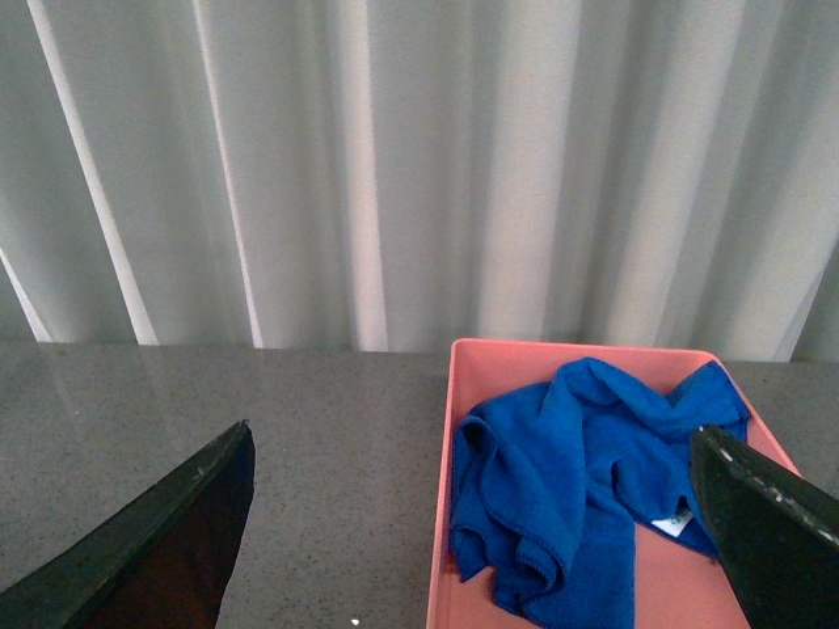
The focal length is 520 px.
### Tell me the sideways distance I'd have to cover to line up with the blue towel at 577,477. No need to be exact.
It comes to 12 centimetres right.

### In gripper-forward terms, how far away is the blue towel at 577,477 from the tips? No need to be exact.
Around 22 centimetres to go.

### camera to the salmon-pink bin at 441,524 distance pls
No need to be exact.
32 centimetres.

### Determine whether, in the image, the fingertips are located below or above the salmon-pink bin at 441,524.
The fingertips appear above the salmon-pink bin at 441,524 in the image.

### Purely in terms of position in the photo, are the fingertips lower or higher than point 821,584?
The fingertips are higher in the photo.

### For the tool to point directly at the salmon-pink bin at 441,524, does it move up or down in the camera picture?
Move the hand down.

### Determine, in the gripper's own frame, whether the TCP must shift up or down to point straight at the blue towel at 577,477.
Move down.

